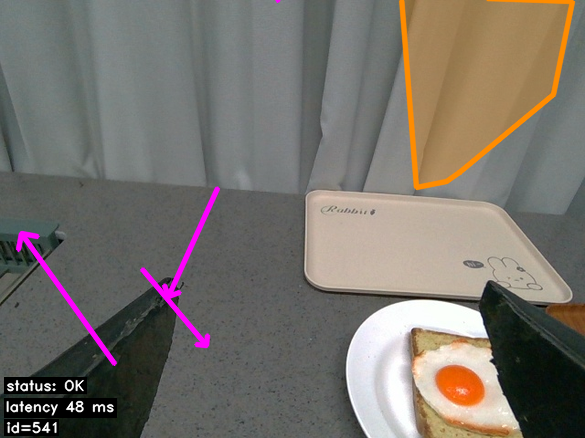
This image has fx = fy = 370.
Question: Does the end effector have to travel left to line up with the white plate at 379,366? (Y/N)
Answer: N

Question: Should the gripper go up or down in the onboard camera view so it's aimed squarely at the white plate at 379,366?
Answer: Down

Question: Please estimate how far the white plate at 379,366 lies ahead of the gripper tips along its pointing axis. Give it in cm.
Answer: 17.5cm

